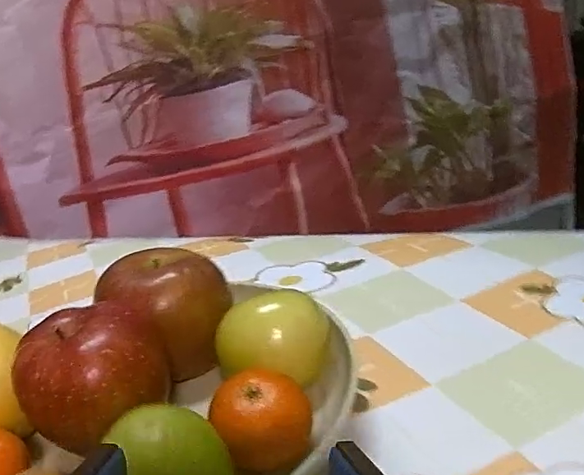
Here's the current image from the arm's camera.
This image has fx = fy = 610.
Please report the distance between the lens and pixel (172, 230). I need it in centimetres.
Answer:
94.0 centimetres
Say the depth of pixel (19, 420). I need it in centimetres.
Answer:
23.2 centimetres
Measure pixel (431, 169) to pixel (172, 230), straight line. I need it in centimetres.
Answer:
46.3 centimetres
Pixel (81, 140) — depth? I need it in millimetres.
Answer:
854 millimetres
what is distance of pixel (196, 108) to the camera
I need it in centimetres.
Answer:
89.9 centimetres
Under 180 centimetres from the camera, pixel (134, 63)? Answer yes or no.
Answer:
yes
